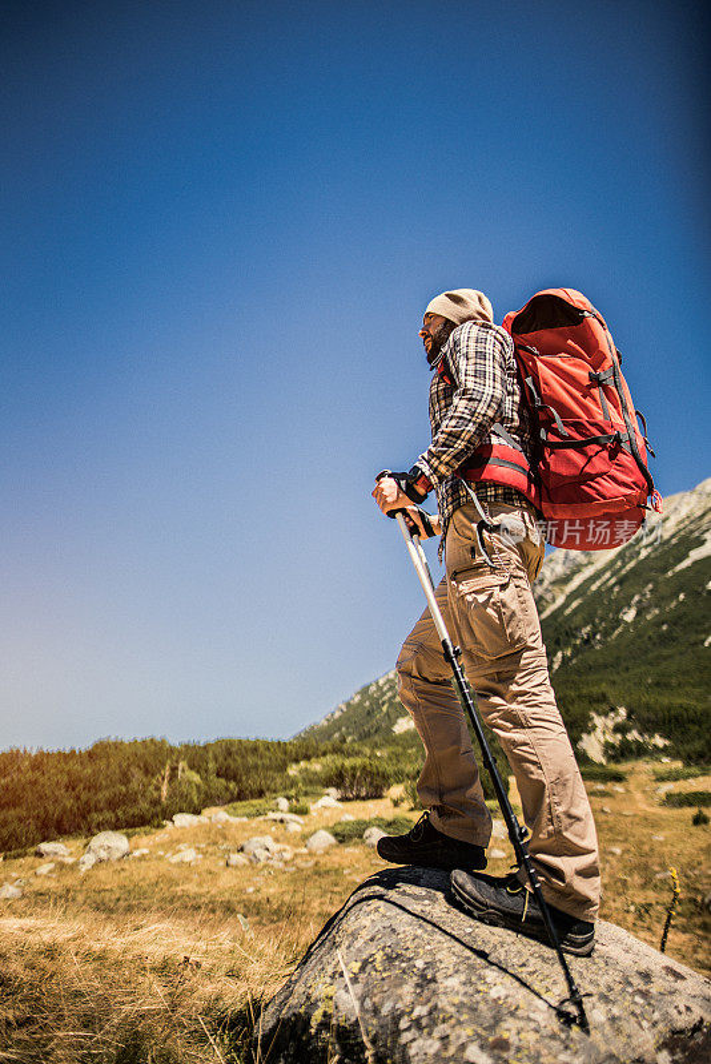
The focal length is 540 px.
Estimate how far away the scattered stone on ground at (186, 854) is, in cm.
653.9
